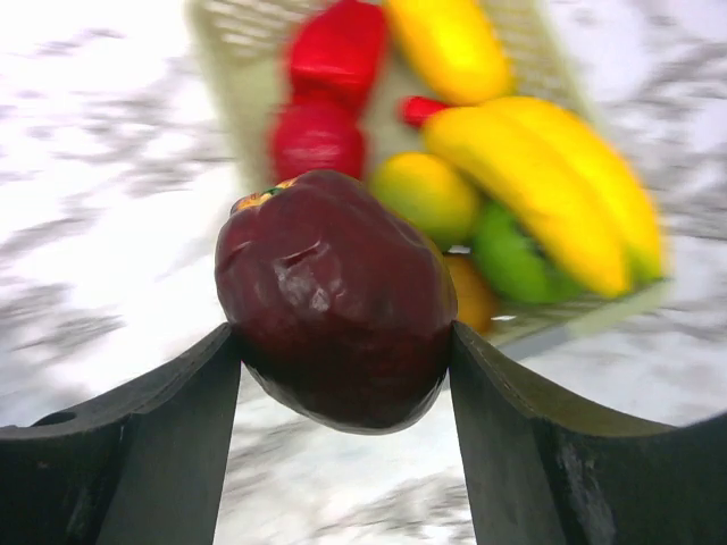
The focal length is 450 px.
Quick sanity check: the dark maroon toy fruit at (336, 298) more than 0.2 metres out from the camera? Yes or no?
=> no
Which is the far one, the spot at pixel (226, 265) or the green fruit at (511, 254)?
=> the green fruit at (511, 254)
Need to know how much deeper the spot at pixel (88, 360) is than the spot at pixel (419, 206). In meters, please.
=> 0.076 metres
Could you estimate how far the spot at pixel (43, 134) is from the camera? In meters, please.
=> 0.366 metres
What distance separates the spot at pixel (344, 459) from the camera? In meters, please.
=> 0.325 metres
